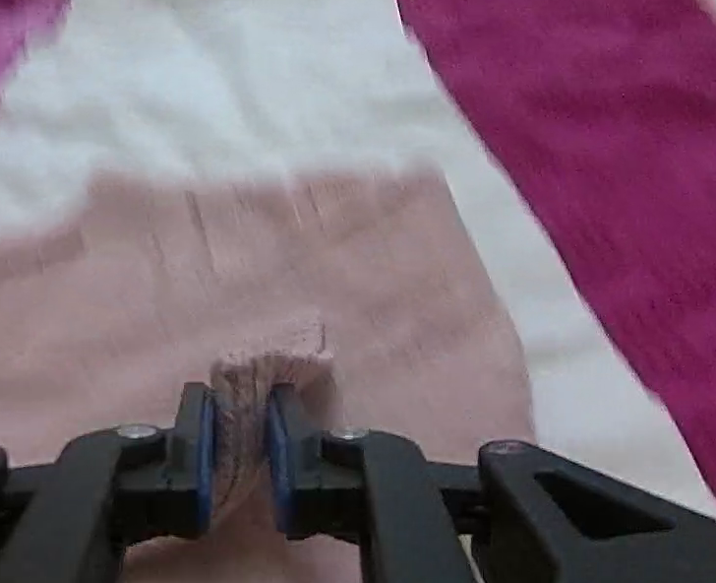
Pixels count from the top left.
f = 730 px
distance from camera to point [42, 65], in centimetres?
46.5 centimetres
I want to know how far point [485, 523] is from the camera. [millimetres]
90 millimetres
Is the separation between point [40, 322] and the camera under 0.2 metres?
no
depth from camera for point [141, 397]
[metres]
0.220 metres
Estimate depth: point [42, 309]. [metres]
0.268 metres
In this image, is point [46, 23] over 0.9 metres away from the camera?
no
